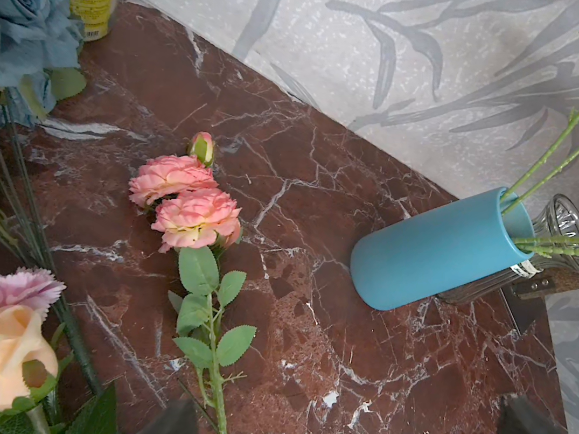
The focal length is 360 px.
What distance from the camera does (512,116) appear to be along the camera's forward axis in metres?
0.53

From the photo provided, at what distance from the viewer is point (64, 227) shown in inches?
13.63

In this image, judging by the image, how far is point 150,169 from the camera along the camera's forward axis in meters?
0.35

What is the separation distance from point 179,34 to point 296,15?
0.480 feet

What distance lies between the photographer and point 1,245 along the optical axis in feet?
1.05

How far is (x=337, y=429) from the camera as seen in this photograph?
402mm

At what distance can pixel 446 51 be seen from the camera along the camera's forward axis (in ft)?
1.51

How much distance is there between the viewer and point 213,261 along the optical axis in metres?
0.35

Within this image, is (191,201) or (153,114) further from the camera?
(153,114)

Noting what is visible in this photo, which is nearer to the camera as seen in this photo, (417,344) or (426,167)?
(417,344)

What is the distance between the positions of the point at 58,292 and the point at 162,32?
0.31m

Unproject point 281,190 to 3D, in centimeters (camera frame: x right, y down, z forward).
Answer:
(-0.6, -3.2, 47.1)

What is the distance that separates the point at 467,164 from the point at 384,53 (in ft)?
0.93

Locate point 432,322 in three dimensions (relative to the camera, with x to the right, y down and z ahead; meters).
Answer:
(0.222, 0.153, 0.530)

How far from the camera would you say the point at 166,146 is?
415 mm

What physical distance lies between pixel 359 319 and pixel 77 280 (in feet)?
1.00

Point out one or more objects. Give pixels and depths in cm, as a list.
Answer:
- blue vase (437,251): 36.5 cm

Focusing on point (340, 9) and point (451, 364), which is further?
point (451, 364)
